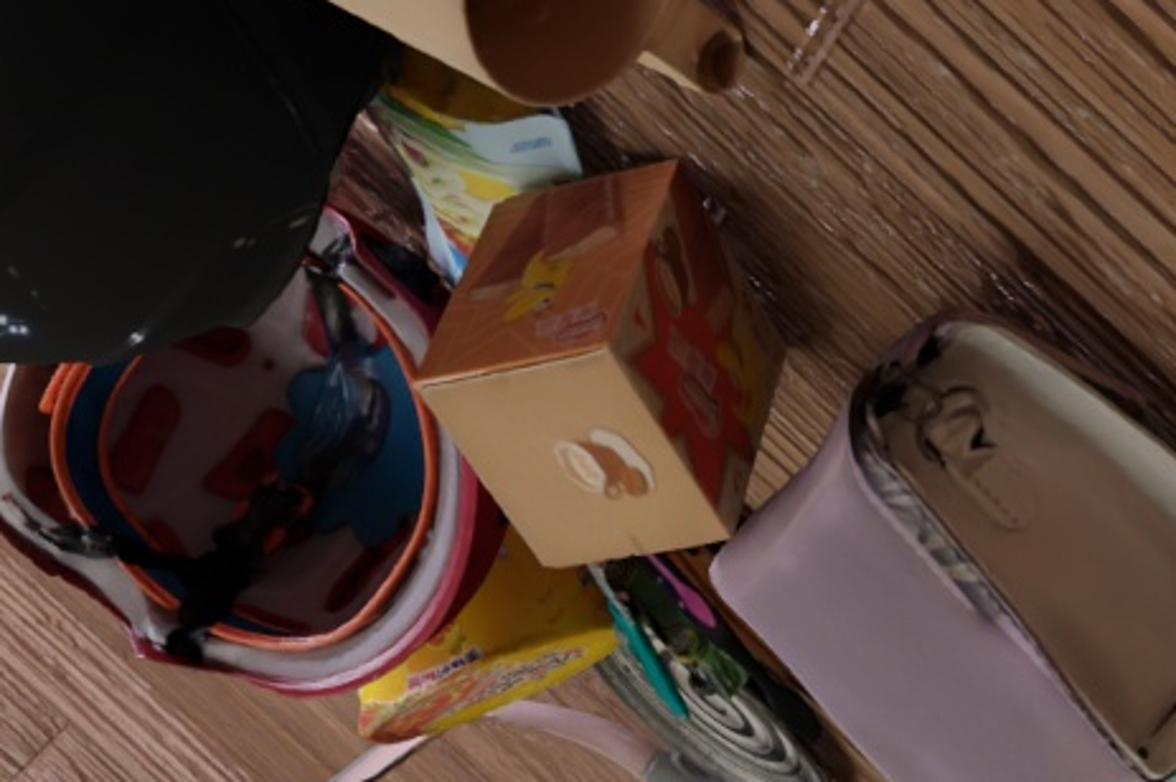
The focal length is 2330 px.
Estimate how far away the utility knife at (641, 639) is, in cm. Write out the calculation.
Edges: (630, 558), (688, 723)
True span across the view ≈ 8.1 cm
Apparent span = √((688 - 630)² + (723 - 558)²) = 175 px
Depth = focal length · true span / apparent span = 2330 · 8.1 / 175 = 107.8 cm
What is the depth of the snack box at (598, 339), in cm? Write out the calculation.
Edges: (598, 174), (598, 563)
True span across the view ≈ 13.2 cm
Apparent span = 563 - 174 = 389 px
Depth = focal length · true span / apparent span = 2330 · 13.2 / 389 = 79.1 cm
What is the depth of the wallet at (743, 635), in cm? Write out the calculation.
Edges: (678, 550), (817, 710)
True span across the view ≈ 9.2 cm
Apparent span = √((817 - 678)² + (710 - 550)²) = 212 px
Depth = focal length · true span / apparent span = 2330 · 9.2 / 212 = 101.1 cm
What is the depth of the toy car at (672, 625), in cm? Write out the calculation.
Edges: (629, 558), (727, 693)
True span across the view ≈ 7.8 cm
Apparent span = √((727 - 629)² + (693 - 558)²) = 167 px
Depth = focal length · true span / apparent span = 2330 · 7.8 / 167 = 108.8 cm
